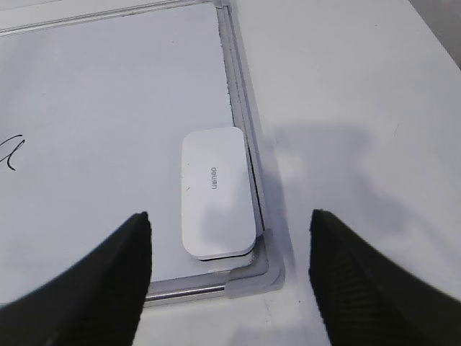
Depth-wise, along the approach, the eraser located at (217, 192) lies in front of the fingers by 155 millimeters.
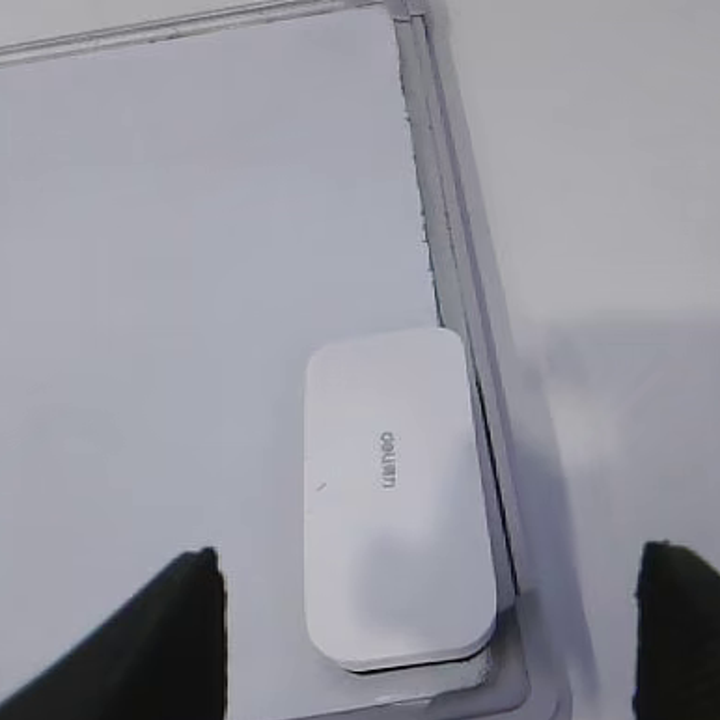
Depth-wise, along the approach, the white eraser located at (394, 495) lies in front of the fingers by 156 millimeters.
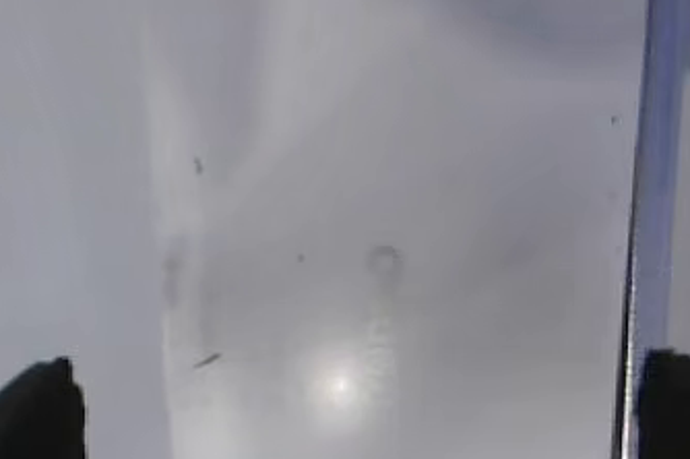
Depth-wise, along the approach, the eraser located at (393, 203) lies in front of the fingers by 28 millimeters.
